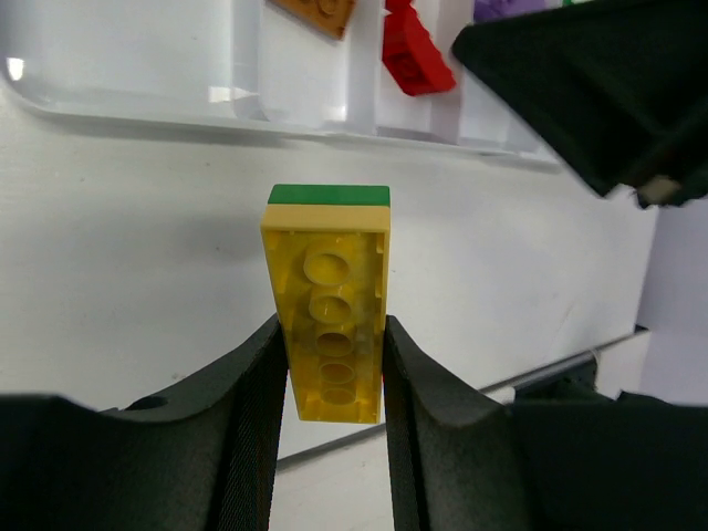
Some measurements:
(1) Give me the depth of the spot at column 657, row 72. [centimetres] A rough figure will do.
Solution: It's about 13 cm away.
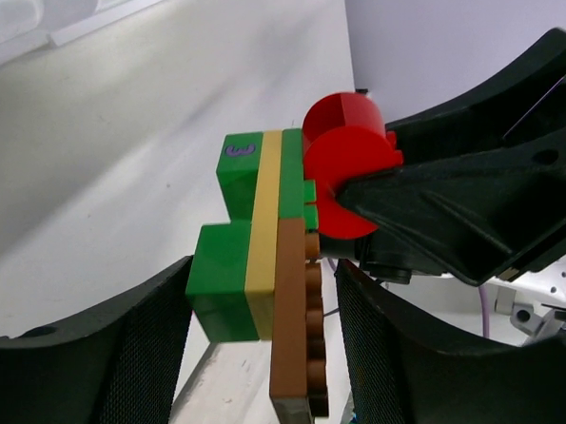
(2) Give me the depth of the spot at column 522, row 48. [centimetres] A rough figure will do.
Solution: It's about 50 cm away.
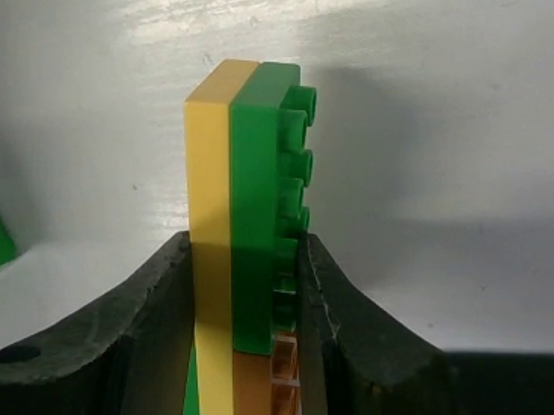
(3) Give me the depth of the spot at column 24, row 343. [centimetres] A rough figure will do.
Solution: It's about 8 cm away.
